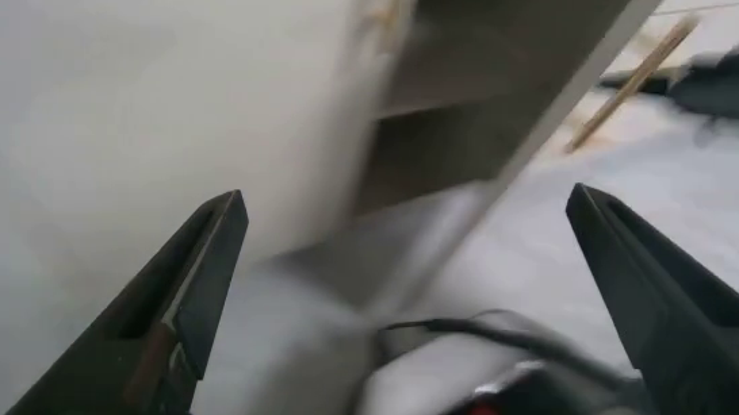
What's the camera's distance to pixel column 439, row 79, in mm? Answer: 647 mm
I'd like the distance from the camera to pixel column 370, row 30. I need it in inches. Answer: 16.5 in
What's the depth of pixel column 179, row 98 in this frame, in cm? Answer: 37.9 cm
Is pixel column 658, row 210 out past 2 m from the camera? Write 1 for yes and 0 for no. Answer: 0
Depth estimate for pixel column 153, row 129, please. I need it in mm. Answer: 393 mm
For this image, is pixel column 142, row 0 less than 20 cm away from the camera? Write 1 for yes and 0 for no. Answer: 0
